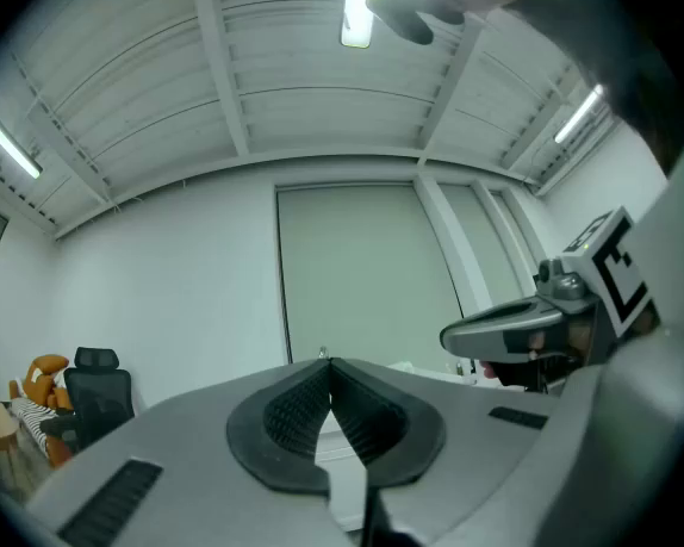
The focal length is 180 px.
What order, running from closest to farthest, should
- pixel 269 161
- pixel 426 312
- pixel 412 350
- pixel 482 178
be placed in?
pixel 412 350
pixel 426 312
pixel 269 161
pixel 482 178

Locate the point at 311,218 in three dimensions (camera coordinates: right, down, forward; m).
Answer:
(-0.282, -0.517, 1.631)

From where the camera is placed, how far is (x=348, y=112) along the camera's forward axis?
1.387 meters

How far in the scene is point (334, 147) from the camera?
5.054ft

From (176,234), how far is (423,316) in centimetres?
228.0

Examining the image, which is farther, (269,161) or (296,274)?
(269,161)

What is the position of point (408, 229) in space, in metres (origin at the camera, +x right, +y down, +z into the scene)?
(0.668, -0.445, 1.743)

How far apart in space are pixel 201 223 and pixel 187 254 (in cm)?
31.2

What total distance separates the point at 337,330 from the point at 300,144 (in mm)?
1732

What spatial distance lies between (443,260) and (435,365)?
98.9 centimetres

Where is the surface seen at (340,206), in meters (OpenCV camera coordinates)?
(-0.014, -0.665, 1.727)

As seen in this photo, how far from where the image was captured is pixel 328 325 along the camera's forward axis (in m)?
1.303

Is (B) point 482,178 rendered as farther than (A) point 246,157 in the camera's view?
Yes

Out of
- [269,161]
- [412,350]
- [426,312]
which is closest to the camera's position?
[412,350]

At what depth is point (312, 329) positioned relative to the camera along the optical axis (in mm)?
1278

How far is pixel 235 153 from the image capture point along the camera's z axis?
1.373m

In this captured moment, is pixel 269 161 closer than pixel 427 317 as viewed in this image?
No

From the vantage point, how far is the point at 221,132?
122.0cm

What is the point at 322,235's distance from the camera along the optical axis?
5.183 ft

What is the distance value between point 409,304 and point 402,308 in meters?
0.077

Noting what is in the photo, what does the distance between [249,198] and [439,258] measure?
1882 millimetres

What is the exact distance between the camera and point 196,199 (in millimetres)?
1379

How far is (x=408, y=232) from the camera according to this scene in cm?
172.6
